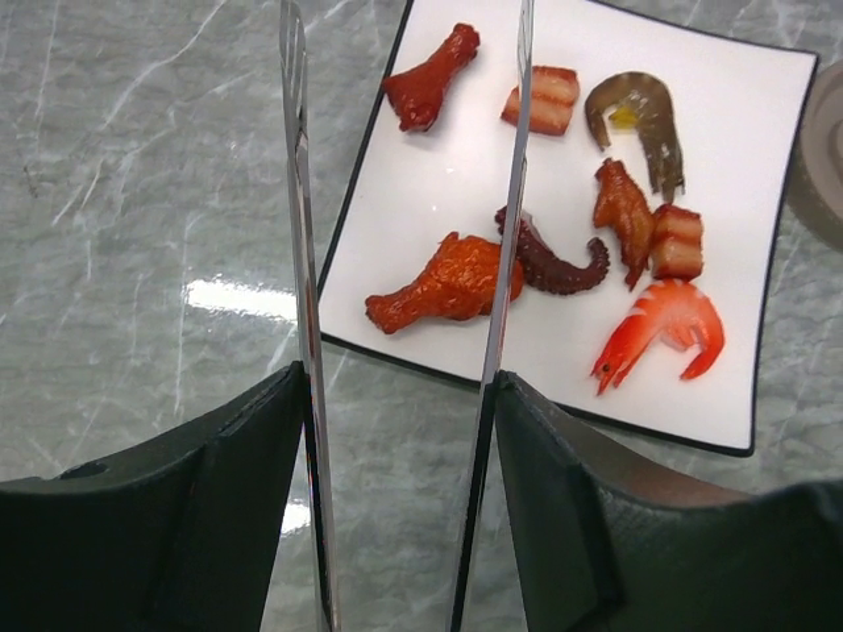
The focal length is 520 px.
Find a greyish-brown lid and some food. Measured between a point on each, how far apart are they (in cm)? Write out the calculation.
Greyish-brown lid: pixel (814, 196), depth ≈ 26.6 cm
Food: pixel (416, 91), depth ≈ 24.5 cm
Offset in the image plane ≈ 21.2 cm
Depth offset = 26.6 - 24.5 = 2.1 cm
Straight-line distance = sqrt(offset in the image plane^2 + depth offset^2) = sqrt(21.2^2 + 2.1^2) = 21.3 cm
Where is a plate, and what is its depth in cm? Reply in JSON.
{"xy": [419, 187], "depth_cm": 25.5}
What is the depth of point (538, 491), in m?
0.096
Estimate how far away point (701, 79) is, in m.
0.270
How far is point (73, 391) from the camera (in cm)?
24.5
